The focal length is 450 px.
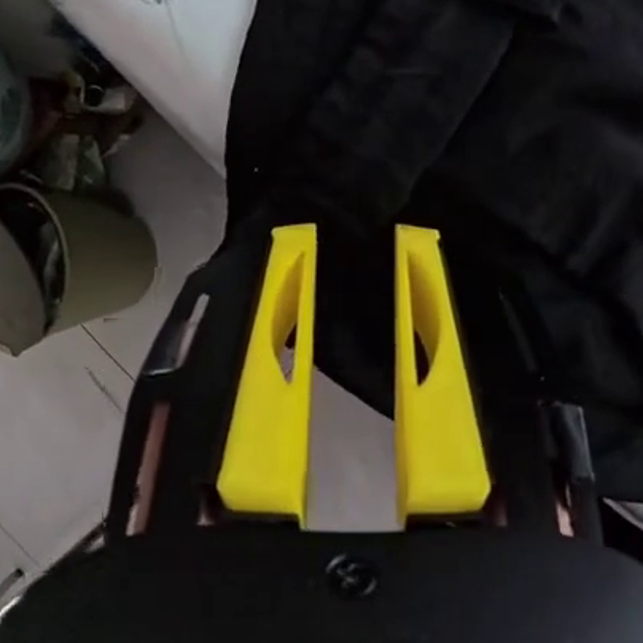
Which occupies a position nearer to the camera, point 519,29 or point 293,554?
point 293,554

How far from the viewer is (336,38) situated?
0.486ft

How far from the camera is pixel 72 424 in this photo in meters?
1.20

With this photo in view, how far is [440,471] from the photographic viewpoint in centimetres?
6.9

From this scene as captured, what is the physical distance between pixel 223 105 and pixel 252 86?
0.02m

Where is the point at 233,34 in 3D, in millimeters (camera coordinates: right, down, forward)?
(-40, -117, 158)

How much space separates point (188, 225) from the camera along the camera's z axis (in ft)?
3.17

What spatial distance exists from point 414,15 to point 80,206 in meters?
0.78

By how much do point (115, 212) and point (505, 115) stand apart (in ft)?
2.88

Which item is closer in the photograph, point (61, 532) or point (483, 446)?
point (483, 446)

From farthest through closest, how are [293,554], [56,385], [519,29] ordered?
[56,385] → [519,29] → [293,554]

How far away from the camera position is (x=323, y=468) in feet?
3.41

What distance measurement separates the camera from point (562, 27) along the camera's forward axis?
0.13m

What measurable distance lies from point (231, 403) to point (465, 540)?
4.5cm

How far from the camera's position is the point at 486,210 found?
0.498ft

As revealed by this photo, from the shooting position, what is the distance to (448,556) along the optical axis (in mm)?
54

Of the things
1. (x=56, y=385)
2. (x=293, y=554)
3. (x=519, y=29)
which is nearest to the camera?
(x=293, y=554)

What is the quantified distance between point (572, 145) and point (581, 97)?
0.068 ft

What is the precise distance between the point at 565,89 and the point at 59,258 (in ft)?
2.47

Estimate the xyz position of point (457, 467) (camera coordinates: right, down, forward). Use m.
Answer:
(0.021, 0.024, 0.069)

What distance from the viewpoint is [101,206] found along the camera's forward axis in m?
0.82

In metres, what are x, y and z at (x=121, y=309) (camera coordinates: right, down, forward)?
(-0.447, -0.014, 0.959)

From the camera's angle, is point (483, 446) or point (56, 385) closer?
point (483, 446)
